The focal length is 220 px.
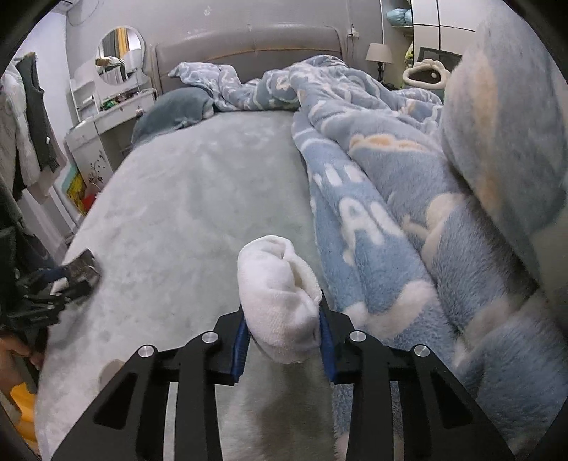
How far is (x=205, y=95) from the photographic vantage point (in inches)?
29.96

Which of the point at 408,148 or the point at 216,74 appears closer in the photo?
the point at 408,148

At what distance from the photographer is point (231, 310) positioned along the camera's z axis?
16.5cm

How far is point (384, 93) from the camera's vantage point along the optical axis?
1.740 feet

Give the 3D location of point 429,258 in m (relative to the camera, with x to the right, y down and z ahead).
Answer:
(0.091, 0.012, 0.113)

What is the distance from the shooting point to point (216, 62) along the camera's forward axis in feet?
3.542

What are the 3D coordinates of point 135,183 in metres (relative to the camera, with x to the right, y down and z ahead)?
(-0.317, -0.119, 0.379)

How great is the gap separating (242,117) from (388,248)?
0.715 meters

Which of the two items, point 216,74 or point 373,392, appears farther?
point 216,74

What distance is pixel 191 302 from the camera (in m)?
0.172

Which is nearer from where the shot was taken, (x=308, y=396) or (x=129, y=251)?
(x=308, y=396)

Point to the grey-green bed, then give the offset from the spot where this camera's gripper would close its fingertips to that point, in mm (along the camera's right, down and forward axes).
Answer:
(185, 198), offset (-148, -97, 171)

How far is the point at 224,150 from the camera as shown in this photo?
43.1 centimetres

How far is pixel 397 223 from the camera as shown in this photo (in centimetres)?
14.9

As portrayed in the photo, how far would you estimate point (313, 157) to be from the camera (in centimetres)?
26.6

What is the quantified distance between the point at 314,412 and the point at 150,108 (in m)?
1.145

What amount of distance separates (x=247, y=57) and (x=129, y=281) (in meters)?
1.626

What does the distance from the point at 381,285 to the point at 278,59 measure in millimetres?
1718
